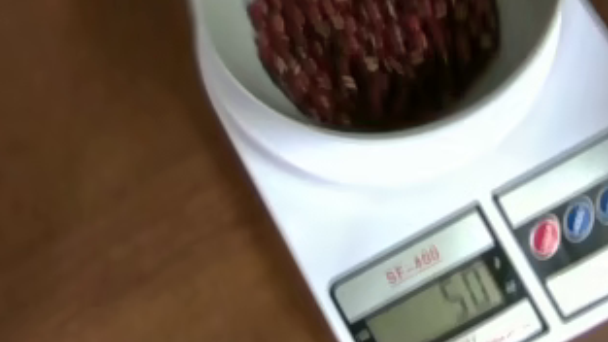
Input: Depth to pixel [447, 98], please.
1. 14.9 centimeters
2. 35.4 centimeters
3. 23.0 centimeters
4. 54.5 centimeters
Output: 3. 23.0 centimeters
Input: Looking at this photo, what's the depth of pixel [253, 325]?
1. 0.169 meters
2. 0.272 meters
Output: 2. 0.272 meters
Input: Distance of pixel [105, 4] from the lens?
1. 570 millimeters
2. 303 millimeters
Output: 2. 303 millimeters
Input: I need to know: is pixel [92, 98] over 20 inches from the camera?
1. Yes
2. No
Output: 2. No
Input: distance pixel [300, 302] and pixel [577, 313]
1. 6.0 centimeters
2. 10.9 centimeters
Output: 2. 10.9 centimeters
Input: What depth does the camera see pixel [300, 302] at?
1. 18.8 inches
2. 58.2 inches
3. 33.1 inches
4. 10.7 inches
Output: 4. 10.7 inches
